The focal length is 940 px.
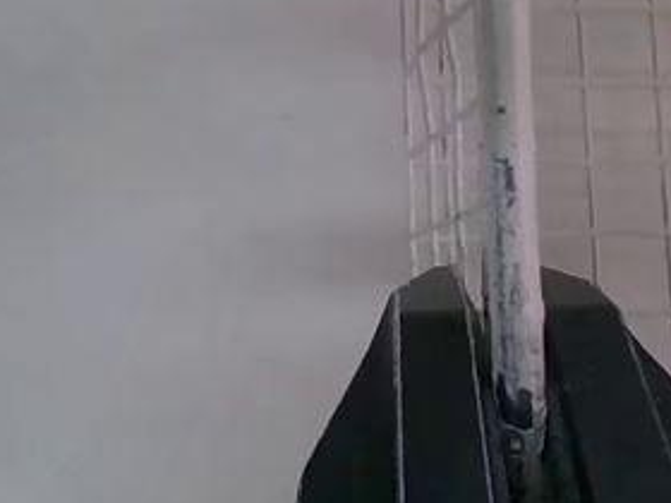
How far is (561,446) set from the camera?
0.220ft

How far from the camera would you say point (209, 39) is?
187 millimetres

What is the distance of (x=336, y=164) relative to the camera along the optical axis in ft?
0.609

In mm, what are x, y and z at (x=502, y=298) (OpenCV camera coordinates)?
(13, 4, 71)

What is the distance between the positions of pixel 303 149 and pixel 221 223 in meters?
0.022

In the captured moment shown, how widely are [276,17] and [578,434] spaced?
13.9 cm

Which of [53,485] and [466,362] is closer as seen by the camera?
[466,362]

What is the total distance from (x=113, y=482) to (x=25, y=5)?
9.2 cm

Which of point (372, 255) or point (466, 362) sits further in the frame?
point (372, 255)

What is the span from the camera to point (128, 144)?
183 millimetres

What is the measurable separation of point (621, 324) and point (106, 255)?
12.5cm

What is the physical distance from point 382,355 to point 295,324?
0.353 feet

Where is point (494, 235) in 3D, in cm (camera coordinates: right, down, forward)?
(1.2, -0.1, 7.1)

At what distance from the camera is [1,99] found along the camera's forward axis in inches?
7.17

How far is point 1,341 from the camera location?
17.7cm

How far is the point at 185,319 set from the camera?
7.06 inches

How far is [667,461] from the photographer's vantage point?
64 mm

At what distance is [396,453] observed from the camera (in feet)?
0.216

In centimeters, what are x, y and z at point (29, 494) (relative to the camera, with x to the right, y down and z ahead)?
(-5.5, 4.4, 17.3)

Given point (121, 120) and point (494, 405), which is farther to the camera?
point (121, 120)
